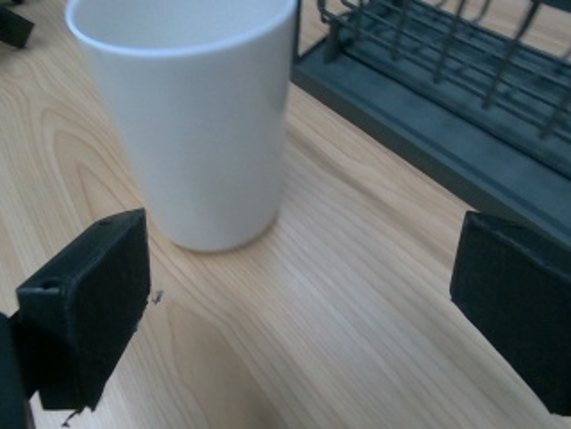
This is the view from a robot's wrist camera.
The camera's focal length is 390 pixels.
Question: Give me the depth of point x=168, y=302. Answer in centimeters.
Answer: 16.6 cm.

Question: Now determine: point x=311, y=167 or point x=36, y=385, which is farther from the camera?
Answer: Point x=311, y=167.

Question: What's the z-distance of point x=186, y=70 from the camera? Answer in centimeters.
Answer: 10.4 cm.

